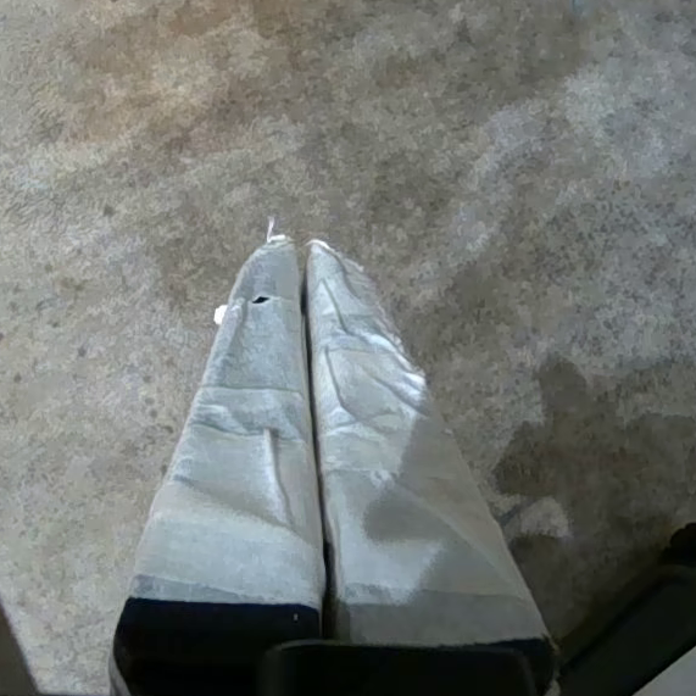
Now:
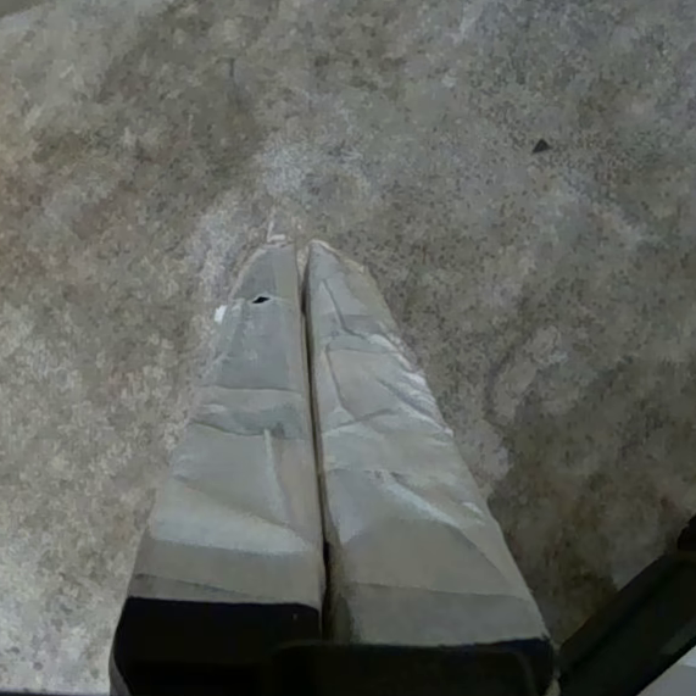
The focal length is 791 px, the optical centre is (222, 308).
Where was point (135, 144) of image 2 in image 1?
[461, 21]
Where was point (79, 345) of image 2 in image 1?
[338, 180]
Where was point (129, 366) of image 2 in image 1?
[376, 218]
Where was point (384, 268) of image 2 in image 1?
[646, 228]
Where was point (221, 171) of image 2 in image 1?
[530, 78]
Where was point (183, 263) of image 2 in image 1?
[462, 147]
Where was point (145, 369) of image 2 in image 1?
[390, 227]
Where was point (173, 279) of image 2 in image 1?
[448, 157]
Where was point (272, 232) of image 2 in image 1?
[558, 151]
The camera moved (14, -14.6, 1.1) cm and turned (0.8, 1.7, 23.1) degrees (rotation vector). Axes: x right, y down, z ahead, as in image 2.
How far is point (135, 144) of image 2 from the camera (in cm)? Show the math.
Match in image 1: (461, 21)
Lens distortion: small
Corrected for the turn = (461, 21) rotated by (-0.8, -1.7, -23.1) degrees = (307, -30)
Shift in y = -30 - 144 = -174 px
Pixels from centre = -30 - 308 = -338 px
Depth = (focal length * move down - pixels from centre * move ahead) / shift = (791 * (-14.6) - (-338) * 1.1) / (-174) = (-11548.6 - (-371.8)) / (-174) = -11176.8 / (-174) = 64.2 cm
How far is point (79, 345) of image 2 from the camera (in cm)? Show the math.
Match in image 1: (338, 180)
Lens distortion: small
Corrected for the turn = (338, 180) rotated by (-0.8, -1.7, -23.1) degrees = (258, 161)
Shift in y = 161 - 345 = -184 px
Pixels from centre = 161 - 308 = -147 px
Depth = (focal length * move down - pixels from centre * move ahead) / shift = (791 * (-14.6) - (-147) * 1.1) / (-184) = (-11548.6 - (-161.7)) / (-184) = -11386.9 / (-184) = 61.9 cm
